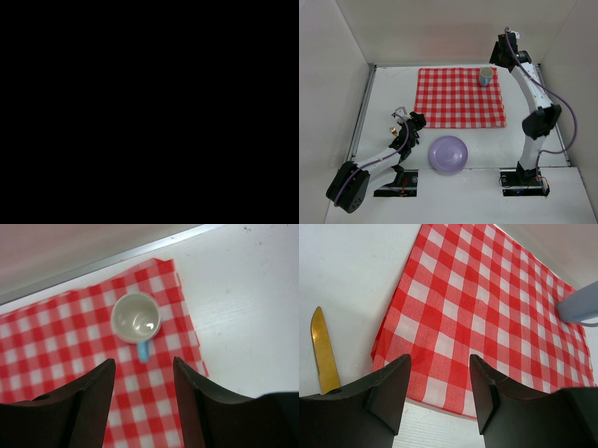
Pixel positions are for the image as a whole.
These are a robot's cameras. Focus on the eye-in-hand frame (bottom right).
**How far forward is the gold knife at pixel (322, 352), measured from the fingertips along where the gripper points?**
About 0.9 inches.

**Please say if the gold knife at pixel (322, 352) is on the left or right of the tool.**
Left.

